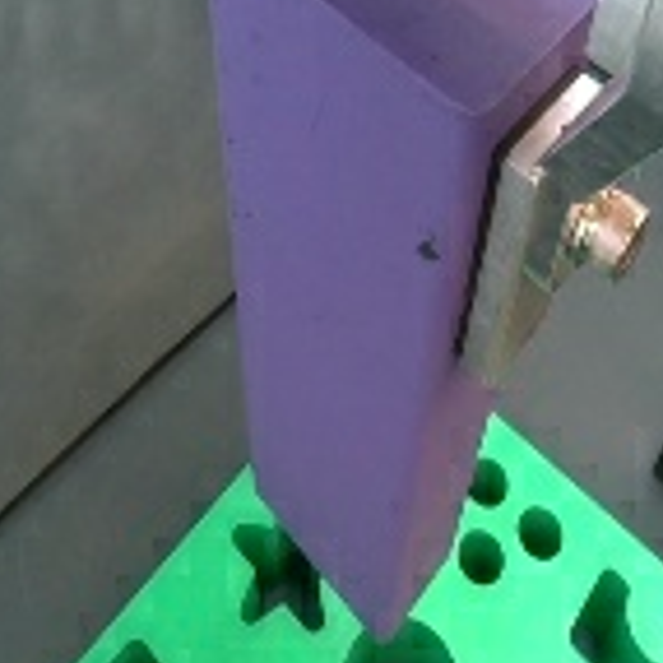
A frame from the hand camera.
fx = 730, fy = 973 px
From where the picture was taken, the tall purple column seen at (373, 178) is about 0.130 meters away.
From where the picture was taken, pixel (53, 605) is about 0.380 meters away.
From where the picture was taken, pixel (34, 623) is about 0.376 meters away.
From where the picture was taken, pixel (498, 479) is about 0.375 meters away.
